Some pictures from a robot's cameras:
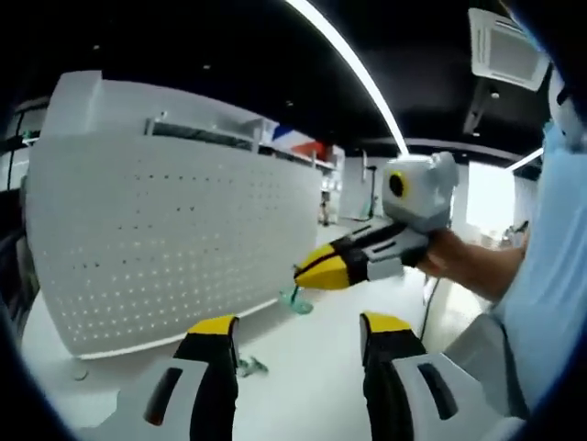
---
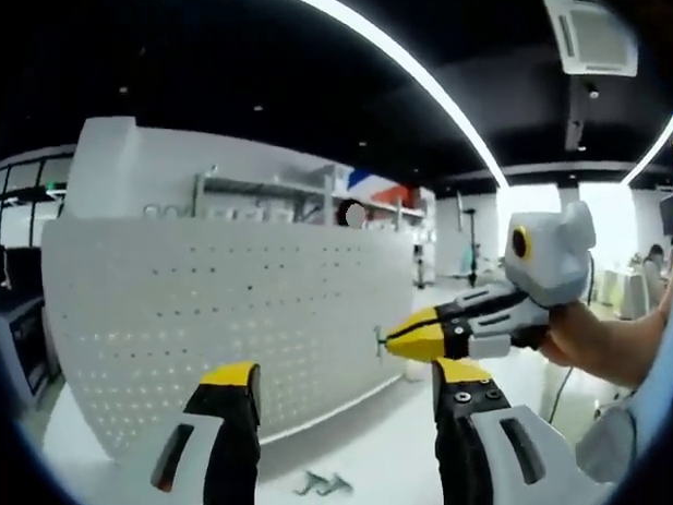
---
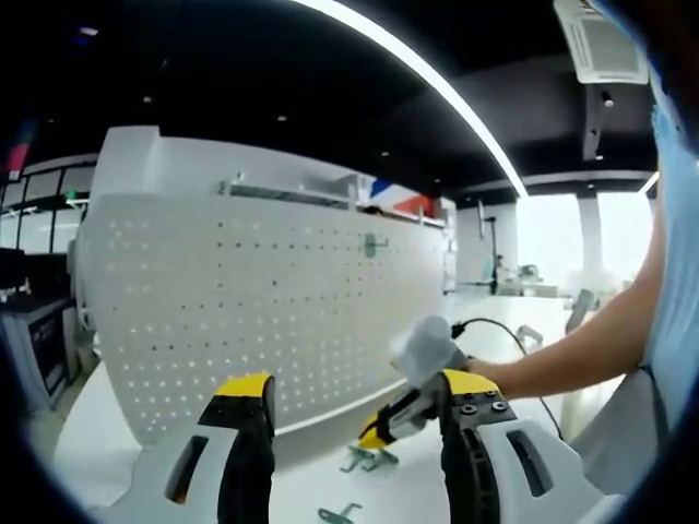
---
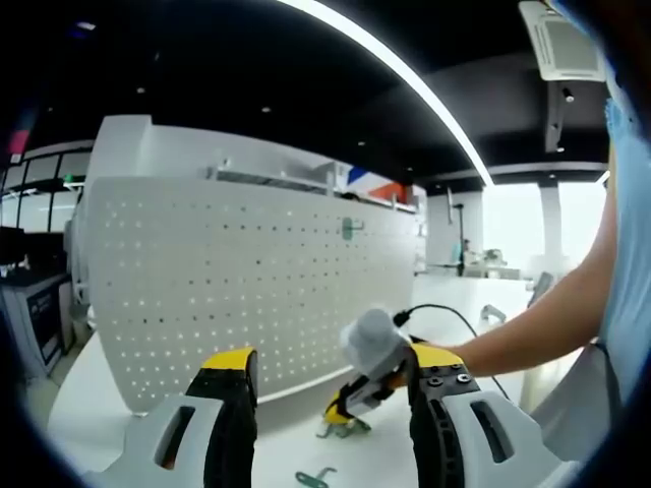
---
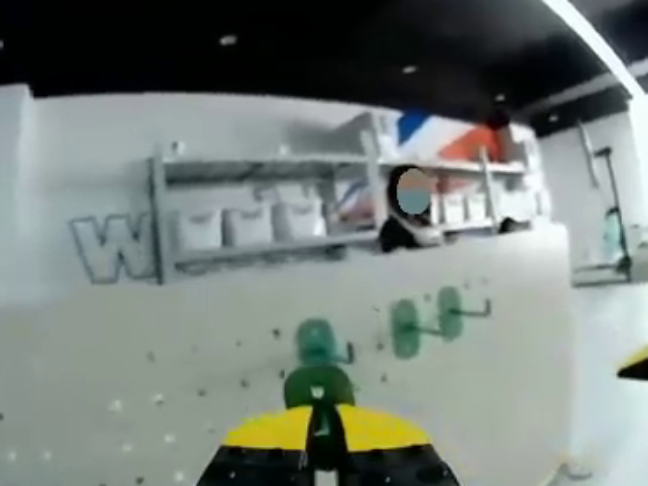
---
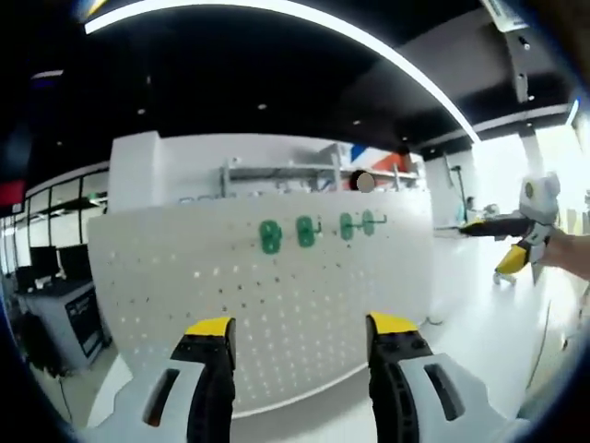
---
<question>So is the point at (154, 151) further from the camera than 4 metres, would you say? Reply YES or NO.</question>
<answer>NO</answer>
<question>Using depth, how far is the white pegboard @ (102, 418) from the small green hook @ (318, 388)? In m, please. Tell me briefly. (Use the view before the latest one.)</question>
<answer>Around 0.138 metres, point to point.</answer>
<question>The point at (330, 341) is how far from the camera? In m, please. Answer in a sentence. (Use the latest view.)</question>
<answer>It's 0.294 metres away.</answer>
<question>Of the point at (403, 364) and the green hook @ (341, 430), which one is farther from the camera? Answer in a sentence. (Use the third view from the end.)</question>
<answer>That would be the green hook @ (341, 430).</answer>
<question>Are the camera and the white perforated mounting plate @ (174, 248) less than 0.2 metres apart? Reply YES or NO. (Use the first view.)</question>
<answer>NO</answer>
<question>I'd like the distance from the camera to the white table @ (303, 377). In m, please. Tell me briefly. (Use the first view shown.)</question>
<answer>Around 0.256 metres.</answer>
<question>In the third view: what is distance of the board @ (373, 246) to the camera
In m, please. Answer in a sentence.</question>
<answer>The board @ (373, 246) sits about 0.424 metres away.</answer>
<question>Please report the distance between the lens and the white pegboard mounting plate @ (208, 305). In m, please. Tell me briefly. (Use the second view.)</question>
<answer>Close to 0.260 metres.</answer>
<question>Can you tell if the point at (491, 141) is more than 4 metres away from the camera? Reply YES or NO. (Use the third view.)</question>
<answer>NO</answer>
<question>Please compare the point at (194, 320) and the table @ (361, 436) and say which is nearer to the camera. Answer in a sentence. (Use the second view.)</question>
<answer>The closer one is the point at (194, 320).</answer>
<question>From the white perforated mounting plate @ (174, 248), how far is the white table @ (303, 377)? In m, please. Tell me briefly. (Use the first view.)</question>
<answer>About 0.306 metres.</answer>
